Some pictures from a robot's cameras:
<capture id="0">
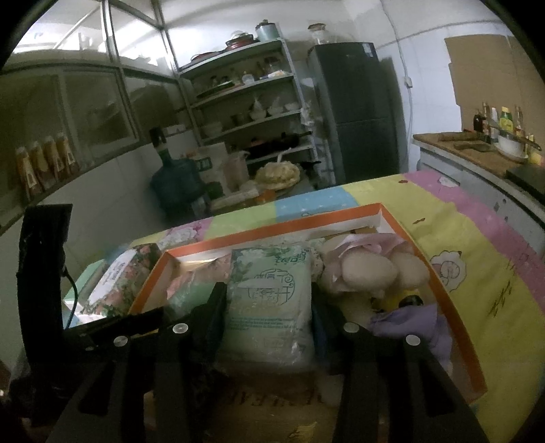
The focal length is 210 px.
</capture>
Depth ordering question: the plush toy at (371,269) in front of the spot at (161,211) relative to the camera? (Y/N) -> Y.
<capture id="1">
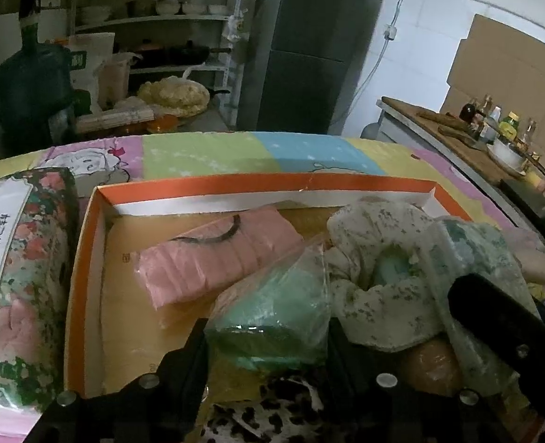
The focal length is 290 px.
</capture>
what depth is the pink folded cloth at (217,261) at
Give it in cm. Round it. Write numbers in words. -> Fifteen centimetres.
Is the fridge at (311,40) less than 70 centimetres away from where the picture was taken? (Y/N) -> N.
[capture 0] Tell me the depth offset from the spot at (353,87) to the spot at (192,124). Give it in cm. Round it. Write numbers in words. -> Thirty-two centimetres.
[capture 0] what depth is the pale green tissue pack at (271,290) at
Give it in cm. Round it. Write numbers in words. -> Eleven centimetres.
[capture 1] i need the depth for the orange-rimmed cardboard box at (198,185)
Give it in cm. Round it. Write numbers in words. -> Eighteen centimetres.
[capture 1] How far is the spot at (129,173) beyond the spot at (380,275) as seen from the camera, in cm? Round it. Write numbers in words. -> Nine centimetres.
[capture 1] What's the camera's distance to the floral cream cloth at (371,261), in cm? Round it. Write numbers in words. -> Fifteen centimetres.
